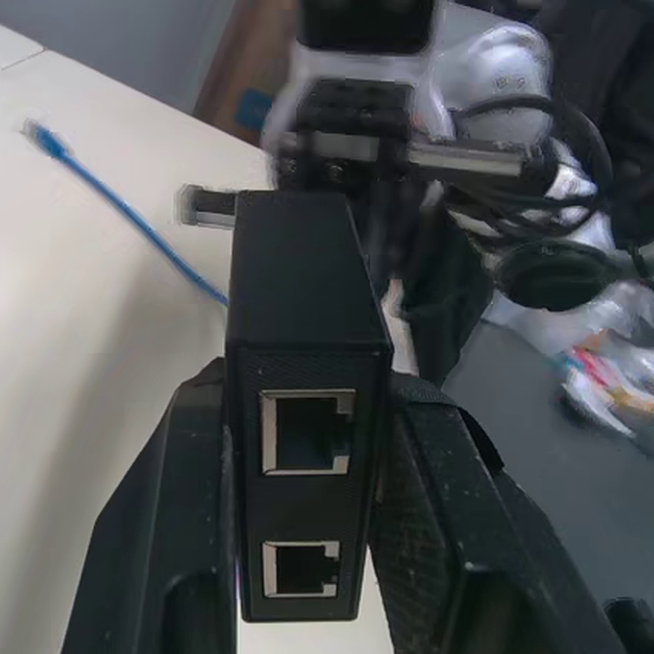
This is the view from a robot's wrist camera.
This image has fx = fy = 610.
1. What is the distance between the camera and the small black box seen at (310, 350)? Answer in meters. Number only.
0.074
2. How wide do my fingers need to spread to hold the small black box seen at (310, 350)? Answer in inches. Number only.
0.8
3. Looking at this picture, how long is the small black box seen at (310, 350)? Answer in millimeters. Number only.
74
